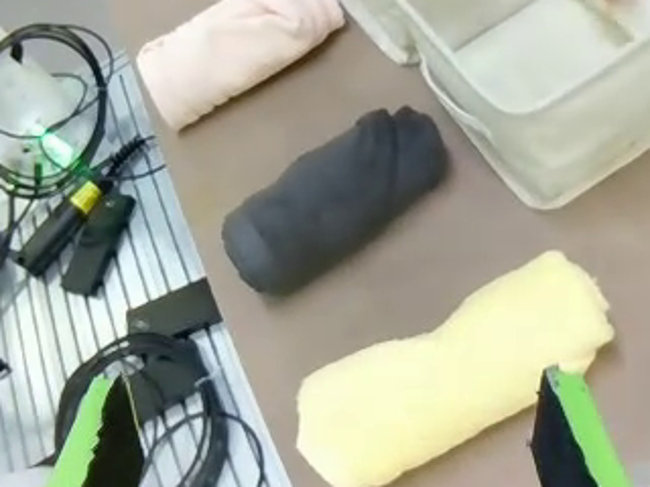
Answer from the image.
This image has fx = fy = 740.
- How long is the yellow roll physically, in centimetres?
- Approx. 24.1 cm
